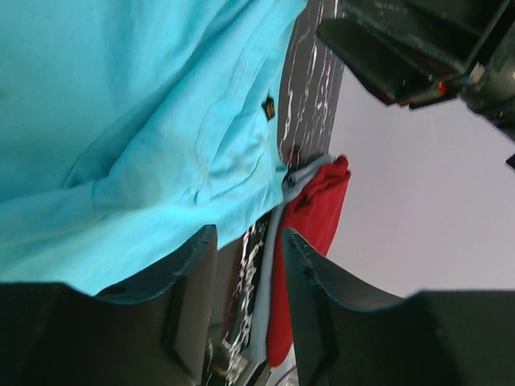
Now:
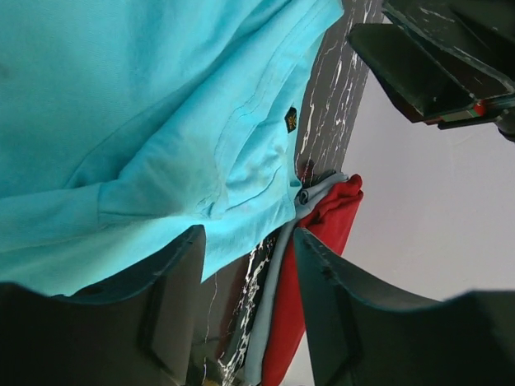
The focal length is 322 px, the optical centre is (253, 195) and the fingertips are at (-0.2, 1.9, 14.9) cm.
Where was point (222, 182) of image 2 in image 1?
[204, 172]
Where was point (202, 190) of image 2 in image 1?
[186, 181]
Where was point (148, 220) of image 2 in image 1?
[139, 211]
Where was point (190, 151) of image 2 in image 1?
[171, 147]
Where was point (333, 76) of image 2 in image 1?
[309, 62]
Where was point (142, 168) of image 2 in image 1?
[129, 165]
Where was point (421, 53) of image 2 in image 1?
[380, 44]
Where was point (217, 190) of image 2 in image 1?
[200, 180]
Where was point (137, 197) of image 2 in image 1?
[126, 191]
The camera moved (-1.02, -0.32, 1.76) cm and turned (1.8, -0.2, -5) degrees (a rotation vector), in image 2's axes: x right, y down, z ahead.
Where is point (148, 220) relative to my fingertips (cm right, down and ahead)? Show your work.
Match in image 1: (139, 211)
Lens distortion: small
Without the rotation = (139, 211) rotated by (-1.8, 0.2, 5) degrees = (139, 211)
Parallax in x = 139 − 148 = -9 px, too small to triangulate
Estimated depth ≈ 14.8 cm
Right of the camera = (x − centre x) × depth / focal length = (148 − 253) × 14.8 / 322 = -4.8 cm
Down from the camera = (y − centre y) × depth / focal length = (220 − 195) × 14.8 / 322 = 1.1 cm
From the fingertips = (right, down, depth) − fingertips = (-4.8, 1.1, 14.8) − (-0.2, 1.9, 14.9) = (-4.6, -0.8, -0.1) cm
Between the fingers? maybe
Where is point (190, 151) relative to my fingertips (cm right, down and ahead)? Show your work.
Match in image 1: (171, 147)
Lens distortion: small
Without the rotation = (171, 147) rotated by (-1.8, 0.2, 5) degrees = (177, 150)
Parallax in x = 177 − 190 = -13 px
Pixels from centre = 177 − 253 = -76 px
Depth = (focal length × move right − pixels from centre × move ahead) / parallax = (322 × (-1.02) − (-76) × 1.76) / (-13) = (-328.44 − (-133.76)) / (-13) = -194.68 / (-13) = 15.0 cm
Right of the camera = (x − centre x) × depth / focal length = (190 − 253) × 15.0 / 322 = -2.9 cm
Down from the camera = (y − centre y) × depth / focal length = (151 − 195) × 15.0 / 322 = -2.0 cm
From the fingertips = (right, down, depth) − fingertips = (-2.9, -2.0, 15.0) − (-0.2, 1.9, 14.9) = (-2.7, -3.9, 0.1) cm
Between the fingers? no
